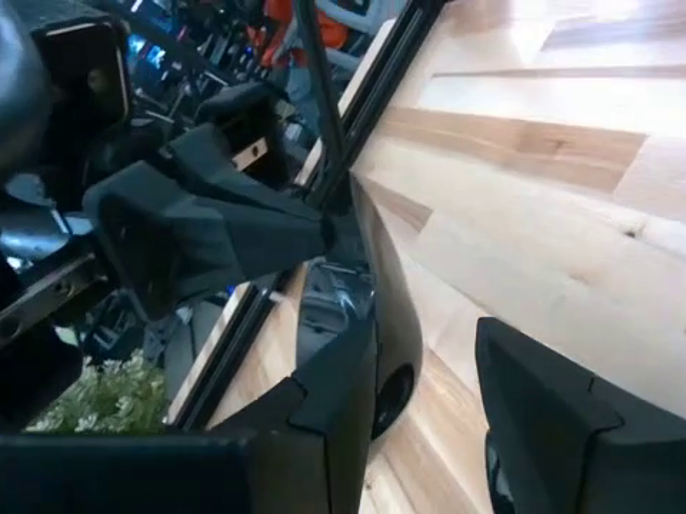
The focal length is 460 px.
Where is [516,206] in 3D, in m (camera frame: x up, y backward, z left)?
(0.034, -0.299, -0.116)

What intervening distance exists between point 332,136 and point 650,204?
0.39 meters

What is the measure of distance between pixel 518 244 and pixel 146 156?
21.4 cm

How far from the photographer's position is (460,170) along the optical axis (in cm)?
37.0

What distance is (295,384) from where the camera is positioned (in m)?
0.07

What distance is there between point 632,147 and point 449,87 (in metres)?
0.23

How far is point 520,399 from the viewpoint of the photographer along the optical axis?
7.7cm

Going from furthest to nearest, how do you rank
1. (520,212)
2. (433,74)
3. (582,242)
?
(433,74) > (520,212) > (582,242)

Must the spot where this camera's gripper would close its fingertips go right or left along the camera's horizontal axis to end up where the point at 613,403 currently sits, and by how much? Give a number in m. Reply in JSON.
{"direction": "right", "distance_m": 0.018}

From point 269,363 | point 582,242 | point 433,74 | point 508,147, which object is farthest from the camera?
point 269,363

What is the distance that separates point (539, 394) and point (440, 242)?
0.29 meters

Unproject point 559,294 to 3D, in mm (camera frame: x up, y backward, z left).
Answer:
(-21, -244, -119)

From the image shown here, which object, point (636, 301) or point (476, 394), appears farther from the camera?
point (476, 394)

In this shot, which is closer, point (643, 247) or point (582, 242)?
point (643, 247)

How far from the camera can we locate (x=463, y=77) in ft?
1.40

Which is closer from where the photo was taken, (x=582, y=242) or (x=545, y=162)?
(x=582, y=242)

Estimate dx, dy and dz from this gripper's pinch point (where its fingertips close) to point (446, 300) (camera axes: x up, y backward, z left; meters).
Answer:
(-0.010, -0.212, -0.053)

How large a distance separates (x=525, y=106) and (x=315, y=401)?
0.33 metres

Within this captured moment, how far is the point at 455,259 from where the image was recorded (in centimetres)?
33.0

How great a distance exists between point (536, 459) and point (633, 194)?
0.688 ft

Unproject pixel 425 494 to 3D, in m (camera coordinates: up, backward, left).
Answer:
(-0.140, -0.267, -0.049)

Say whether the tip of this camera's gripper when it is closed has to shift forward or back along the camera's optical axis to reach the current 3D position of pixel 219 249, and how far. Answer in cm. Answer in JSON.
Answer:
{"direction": "forward", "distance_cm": 8.5}

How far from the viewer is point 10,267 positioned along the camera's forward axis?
18.4 centimetres

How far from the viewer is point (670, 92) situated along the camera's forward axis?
0.23 metres

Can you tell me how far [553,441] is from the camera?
0.07 m

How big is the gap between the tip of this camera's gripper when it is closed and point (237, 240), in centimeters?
10.5

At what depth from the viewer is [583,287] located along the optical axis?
232 mm
